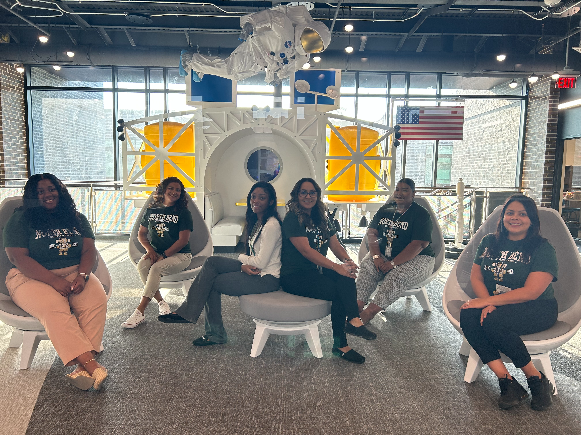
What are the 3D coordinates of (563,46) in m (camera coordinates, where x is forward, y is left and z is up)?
(7.64, -5.44, 3.41)

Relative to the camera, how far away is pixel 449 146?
356 inches

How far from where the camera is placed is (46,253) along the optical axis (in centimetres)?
254

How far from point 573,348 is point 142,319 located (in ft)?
11.7

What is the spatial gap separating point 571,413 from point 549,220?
3.89 ft

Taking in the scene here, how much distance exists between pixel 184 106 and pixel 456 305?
780cm

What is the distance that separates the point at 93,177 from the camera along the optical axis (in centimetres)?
894

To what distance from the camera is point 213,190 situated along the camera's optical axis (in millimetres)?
6430

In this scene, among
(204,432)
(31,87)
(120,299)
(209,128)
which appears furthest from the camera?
(31,87)

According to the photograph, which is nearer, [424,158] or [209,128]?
[209,128]

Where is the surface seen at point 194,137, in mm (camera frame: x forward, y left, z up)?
(5594, 1397, 1170)

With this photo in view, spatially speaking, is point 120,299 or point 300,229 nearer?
point 300,229

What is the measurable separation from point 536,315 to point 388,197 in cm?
359

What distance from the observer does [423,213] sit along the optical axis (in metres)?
3.29

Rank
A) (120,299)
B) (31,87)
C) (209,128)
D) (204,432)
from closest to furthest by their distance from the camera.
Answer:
(204,432) < (120,299) < (209,128) < (31,87)

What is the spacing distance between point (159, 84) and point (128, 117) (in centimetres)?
104

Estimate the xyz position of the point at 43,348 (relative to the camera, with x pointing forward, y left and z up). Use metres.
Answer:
(2.88, 1.85, -0.99)

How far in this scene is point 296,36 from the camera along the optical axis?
3.52 m

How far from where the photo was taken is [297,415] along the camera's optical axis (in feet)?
6.88

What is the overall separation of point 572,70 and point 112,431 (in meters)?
8.59

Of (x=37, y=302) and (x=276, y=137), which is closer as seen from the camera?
(x=37, y=302)

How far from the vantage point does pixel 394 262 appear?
3297 millimetres

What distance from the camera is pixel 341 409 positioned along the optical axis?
2156 mm
